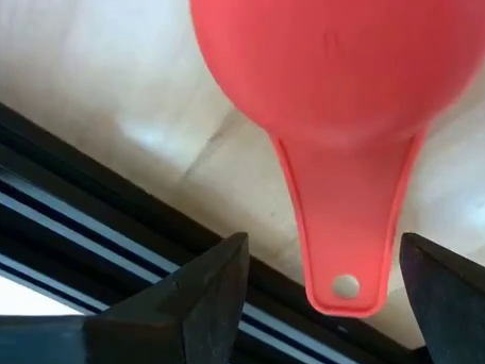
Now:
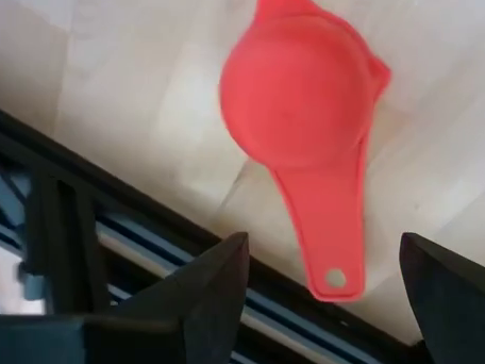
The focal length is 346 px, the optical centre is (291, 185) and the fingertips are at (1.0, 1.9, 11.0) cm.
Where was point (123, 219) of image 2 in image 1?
[22, 182]
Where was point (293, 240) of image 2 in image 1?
[290, 230]
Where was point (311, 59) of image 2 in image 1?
out of view
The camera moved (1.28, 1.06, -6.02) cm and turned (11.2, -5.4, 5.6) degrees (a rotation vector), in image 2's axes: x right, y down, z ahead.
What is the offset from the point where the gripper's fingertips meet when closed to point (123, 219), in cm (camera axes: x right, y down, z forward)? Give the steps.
Same point in image 1: (22, 182)
Lens distortion: small
Without the rotation = (22, 182) rotated by (-11.2, 5.4, -5.6) degrees = (69, 272)
Shift in x = 69 - 123 = -54 px
Pixels from centre = 69 - 291 = -222 px
Depth = (focal length * move right - pixels from centre * move ahead) / shift = (346 * 1.28 - (-222) * (-6.02)) / (-54) = (442.88 - 1336.44) / (-54) = -893.56 / (-54) = 16.5 cm
Right of the camera = (x - centre x) * depth / focal length = (123 - 291) * 16.5 / 346 = -8.0 cm
Down from the camera = (y - centre y) * depth / focal length = (219 - 185) * 16.5 / 346 = 1.6 cm
From the fingertips = (right, down, depth) - fingertips = (-8.0, 1.6, 16.5) - (1.0, 1.9, 11.0) = (-9.0, -0.3, 5.5) cm
Between the fingers? no
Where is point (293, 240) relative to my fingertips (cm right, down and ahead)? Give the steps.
Same point in image 1: (290, 230)
Lens distortion: small
Without the rotation = (290, 230) rotated by (-11.2, 5.4, -5.6) degrees = (332, 300)
Shift in y = 300 - 240 = 60 px
Pixels from centre = 300 - 185 = 115 px
Depth = (focal length * move down - pixels from centre * move ahead) / shift = (346 * 1.06 - 115 * (-6.02)) / 60 = (366.76 - (-692.3)) / 60 = 1059.06 / 60 = 17.7 cm
Right of the camera = (x - centre x) * depth / focal length = (293 - 291) * 17.7 / 346 = 0.1 cm
Down from the camera = (y - centre y) * depth / focal length = (240 - 185) * 17.7 / 346 = 2.8 cm
From the fingertips = (right, down, depth) - fingertips = (0.1, 2.8, 17.7) - (1.0, 1.9, 11.0) = (-0.9, 0.9, 6.7) cm
Between the fingers? no
